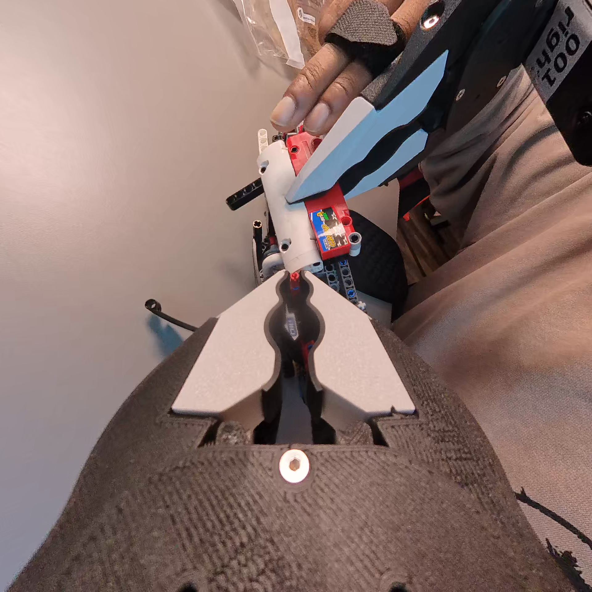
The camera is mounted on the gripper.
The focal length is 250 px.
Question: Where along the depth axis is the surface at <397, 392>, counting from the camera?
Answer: 6.9 centimetres

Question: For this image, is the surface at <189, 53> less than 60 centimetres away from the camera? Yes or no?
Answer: Yes

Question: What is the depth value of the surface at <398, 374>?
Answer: 7.4 centimetres

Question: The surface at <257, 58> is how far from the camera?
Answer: 35.0 centimetres

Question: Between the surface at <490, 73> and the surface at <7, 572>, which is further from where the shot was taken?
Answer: The surface at <490, 73>

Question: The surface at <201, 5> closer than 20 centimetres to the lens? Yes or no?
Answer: No

